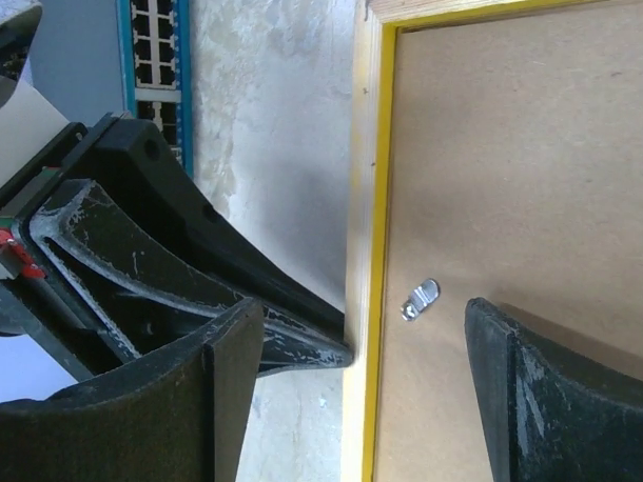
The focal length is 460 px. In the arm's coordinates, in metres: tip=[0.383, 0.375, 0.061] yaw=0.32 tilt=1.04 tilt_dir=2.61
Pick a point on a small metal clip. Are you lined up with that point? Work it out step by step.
Small metal clip: at (424, 295)
Where the gripper would land if lowered straight down: (435, 288)
Error right in the picture ≈ -0.005 m
Error up in the picture ≈ -0.003 m
Picture right, in the arm's axes = (cos(yaw), sin(yaw)) = (cos(0.32), sin(0.32)) = (0.949, 0.315)
Picture up, in the arm's axes = (-sin(yaw), cos(yaw)) = (-0.315, 0.949)
Move = error right × picture right + error up × picture up = -0.005 × (0.949, 0.315) + (-0.003) × (-0.315, 0.949) = (-0.004, -0.004) m
Target = tip + move = (0.383, 0.375) + (-0.004, -0.004) = (0.379, 0.371) m
Distance to move = √((-0.004)² + (-0.004)²) = 0.006 m
Lined up (within 0.02 m)? 0.006 < 0.02, so yes
